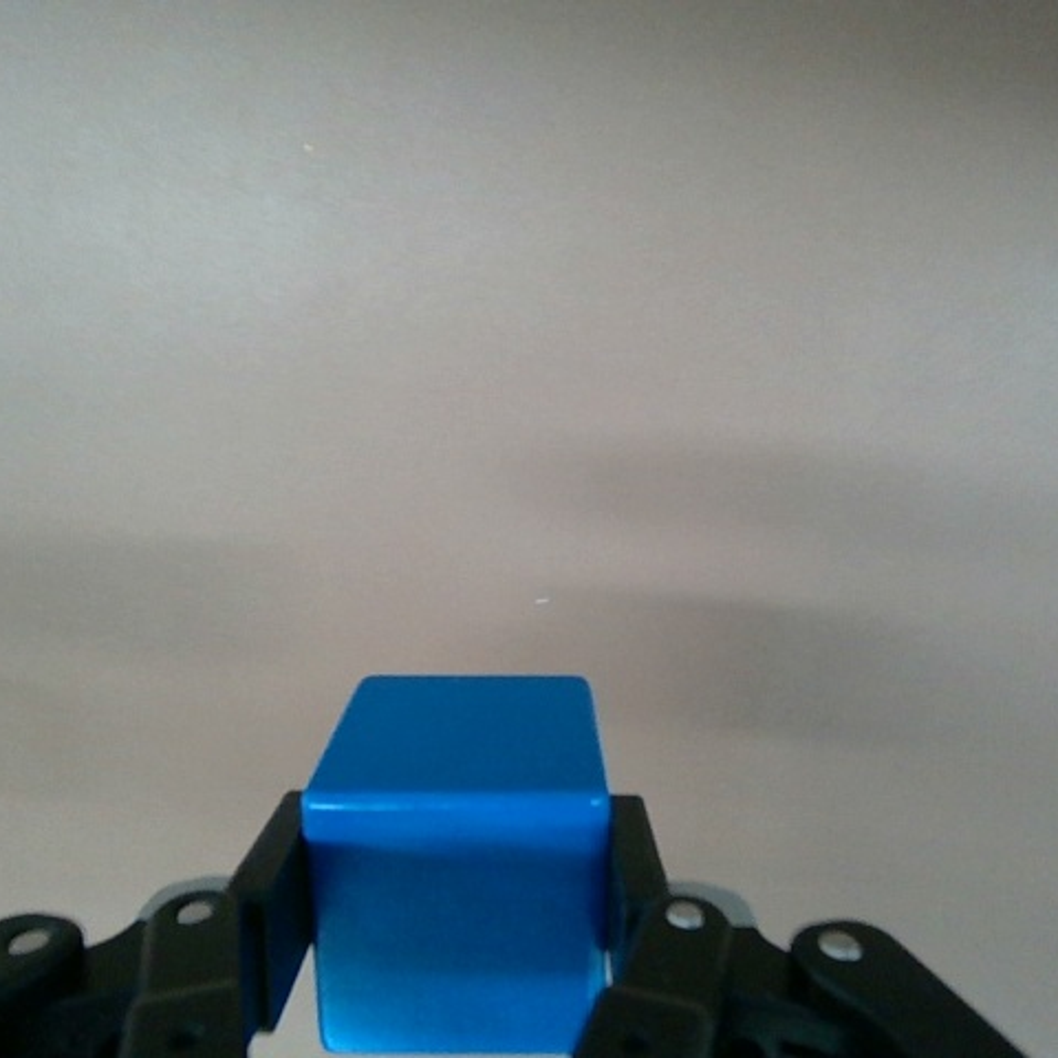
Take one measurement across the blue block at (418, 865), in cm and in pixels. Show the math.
Physical size: about 4.6 cm
Edge pixels: (311, 865), (605, 865)
Size in pixels = 605 - 311 = 294 px
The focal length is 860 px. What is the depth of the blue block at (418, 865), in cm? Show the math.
Depth = focal length * physical size / size in pixels = 860 * 4.6 / 294 = 13.5 cm
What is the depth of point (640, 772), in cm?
40.1
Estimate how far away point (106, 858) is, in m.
0.418
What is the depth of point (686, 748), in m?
0.398
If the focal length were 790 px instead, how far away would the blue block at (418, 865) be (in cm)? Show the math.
Depth = focal length * physical size / size in pixels = 790 * 4.6 / 294 = 12.4 cm
